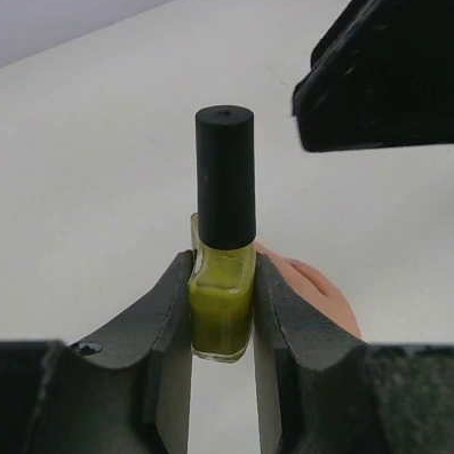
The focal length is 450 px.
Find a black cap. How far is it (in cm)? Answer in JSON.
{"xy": [225, 175], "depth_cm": 10.8}
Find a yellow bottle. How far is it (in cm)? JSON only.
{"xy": [223, 301], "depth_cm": 11.4}
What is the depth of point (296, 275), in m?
0.425
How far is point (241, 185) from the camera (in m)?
0.111
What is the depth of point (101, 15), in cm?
70.4
